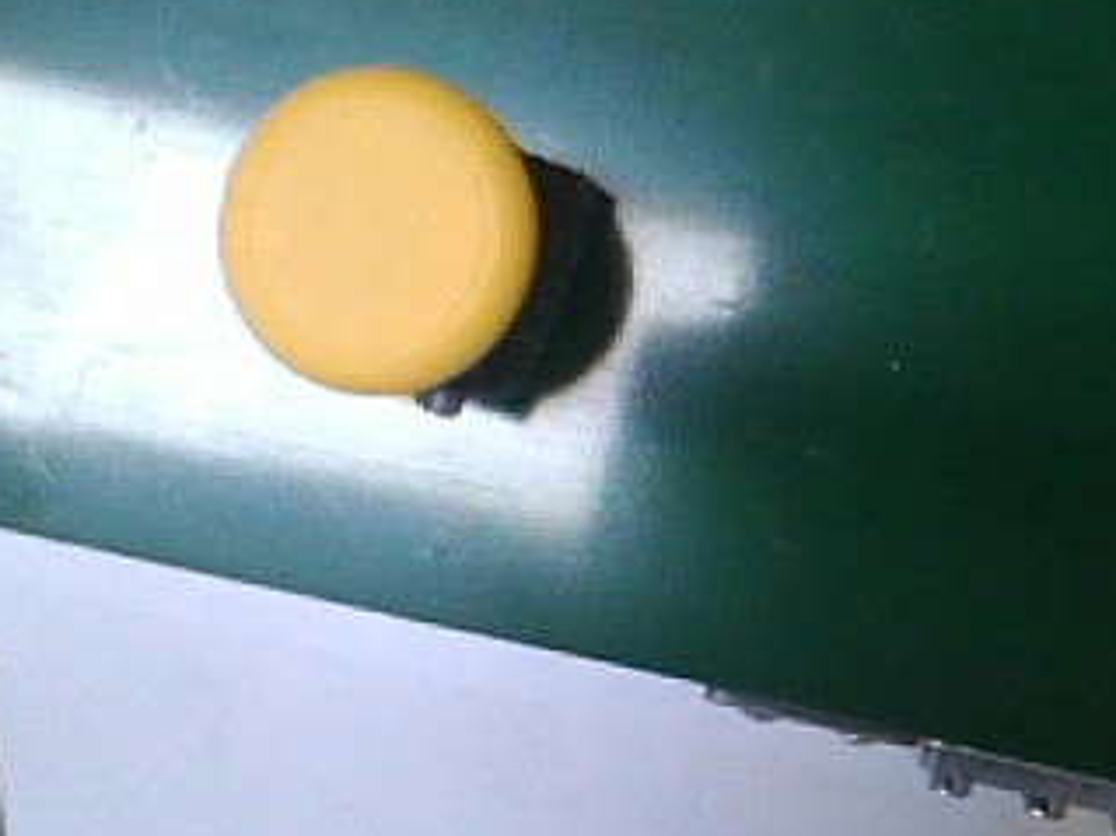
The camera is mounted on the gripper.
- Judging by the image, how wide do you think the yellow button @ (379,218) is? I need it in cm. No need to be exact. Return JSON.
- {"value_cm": 4}
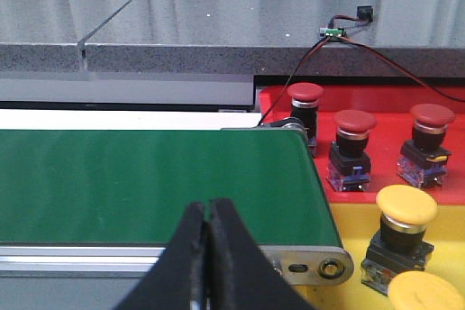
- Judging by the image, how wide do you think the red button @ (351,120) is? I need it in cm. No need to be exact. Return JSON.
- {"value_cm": 4}
